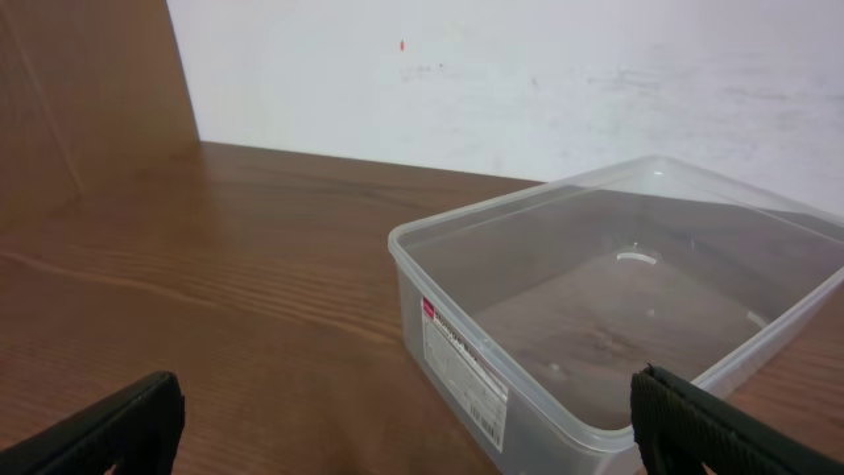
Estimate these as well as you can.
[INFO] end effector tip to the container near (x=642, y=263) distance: 0.415 metres
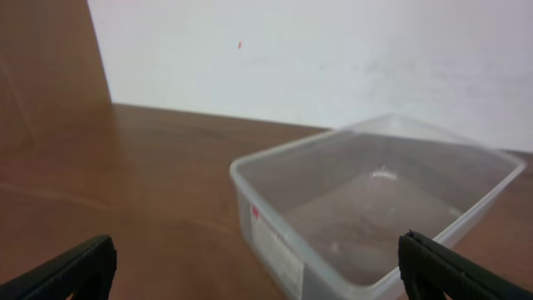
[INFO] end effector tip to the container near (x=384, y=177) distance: 0.415 metres
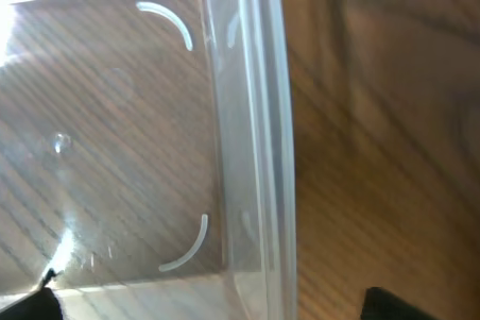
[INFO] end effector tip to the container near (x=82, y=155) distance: 0.128 metres
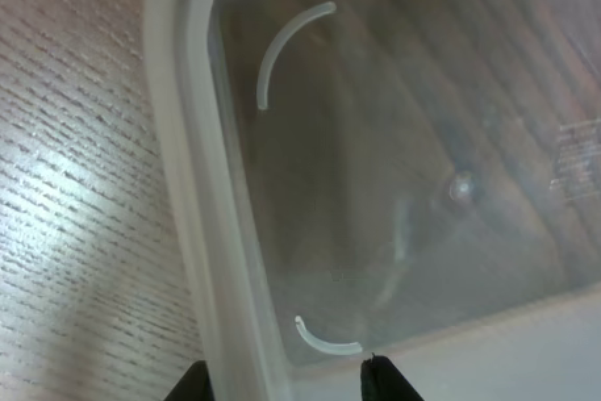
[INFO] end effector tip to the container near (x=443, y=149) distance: 0.110 metres
